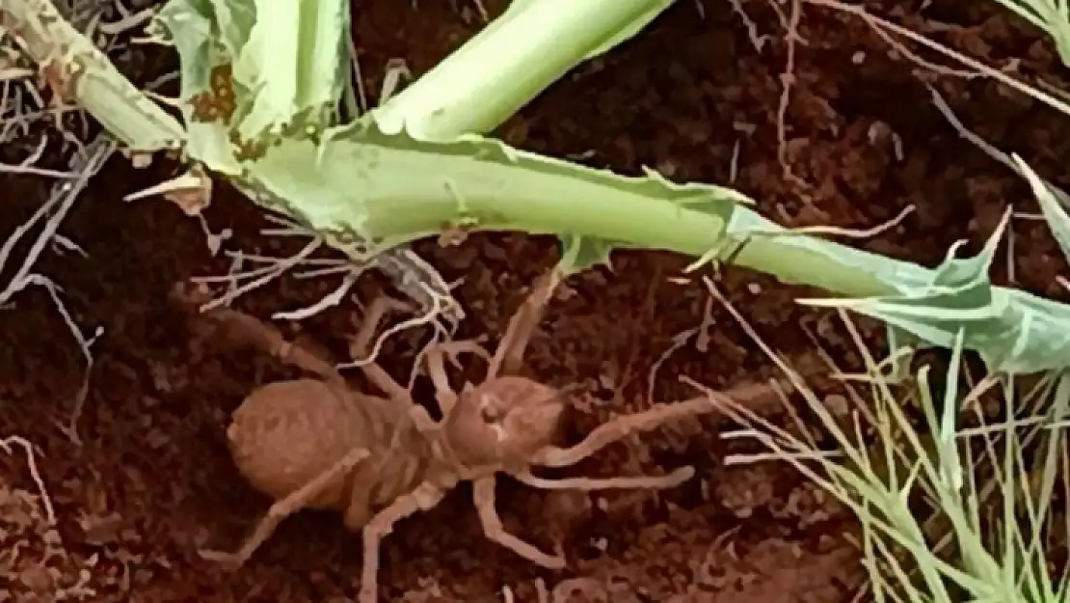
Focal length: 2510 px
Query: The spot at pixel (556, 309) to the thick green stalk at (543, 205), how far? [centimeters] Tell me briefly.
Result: About 8.9 cm, straight-line.
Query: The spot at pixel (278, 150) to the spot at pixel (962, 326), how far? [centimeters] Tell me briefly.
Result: About 9.3 cm, straight-line.
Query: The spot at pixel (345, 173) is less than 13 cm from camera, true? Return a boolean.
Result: false
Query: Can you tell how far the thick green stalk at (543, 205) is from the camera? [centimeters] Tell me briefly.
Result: About 32.9 cm from the camera.
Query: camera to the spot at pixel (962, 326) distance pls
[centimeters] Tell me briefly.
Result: 33.0 cm from the camera.
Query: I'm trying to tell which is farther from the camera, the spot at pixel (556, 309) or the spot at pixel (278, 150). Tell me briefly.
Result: My answer is the spot at pixel (556, 309).
